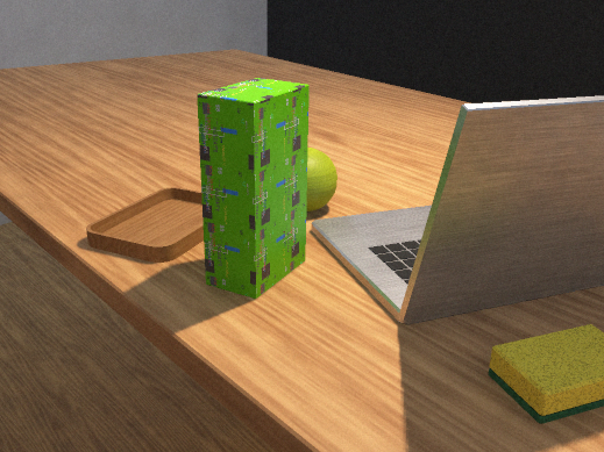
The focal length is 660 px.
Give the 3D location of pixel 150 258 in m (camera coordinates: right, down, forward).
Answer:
(-0.149, 0.032, 0.661)

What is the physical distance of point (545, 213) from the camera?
525 mm

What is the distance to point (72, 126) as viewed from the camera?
3.712 ft

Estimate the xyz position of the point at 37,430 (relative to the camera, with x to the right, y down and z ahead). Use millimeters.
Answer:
(-659, 512, 1677)

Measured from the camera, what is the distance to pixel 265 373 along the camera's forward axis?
493mm

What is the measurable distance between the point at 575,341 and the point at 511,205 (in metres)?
0.114

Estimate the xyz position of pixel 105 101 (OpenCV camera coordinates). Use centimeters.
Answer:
(-38.0, -24.1, 130.4)

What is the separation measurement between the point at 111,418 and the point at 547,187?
148.8 centimetres

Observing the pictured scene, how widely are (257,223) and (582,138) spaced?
0.882ft

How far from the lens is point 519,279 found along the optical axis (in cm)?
57.2

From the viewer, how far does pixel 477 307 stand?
577 millimetres

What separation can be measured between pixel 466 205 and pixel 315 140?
0.622 metres

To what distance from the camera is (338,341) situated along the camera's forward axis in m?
0.534

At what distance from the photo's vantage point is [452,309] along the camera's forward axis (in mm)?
566

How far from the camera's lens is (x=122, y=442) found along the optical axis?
1639 millimetres

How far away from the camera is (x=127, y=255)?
0.673 metres
